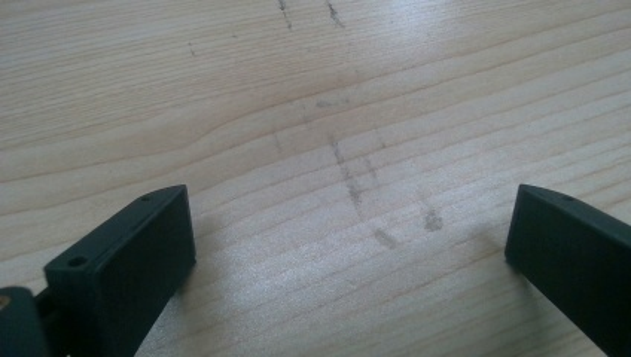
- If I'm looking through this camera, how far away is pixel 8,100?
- I'd estimate 125 millimetres.
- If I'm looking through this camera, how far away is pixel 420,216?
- I'd estimate 103 millimetres.
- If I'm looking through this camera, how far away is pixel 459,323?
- I'd estimate 90 millimetres.
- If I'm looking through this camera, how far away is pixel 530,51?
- I'd estimate 134 millimetres.
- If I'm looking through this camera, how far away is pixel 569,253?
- I'd estimate 68 millimetres.
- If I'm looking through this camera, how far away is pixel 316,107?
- I'd estimate 122 millimetres.
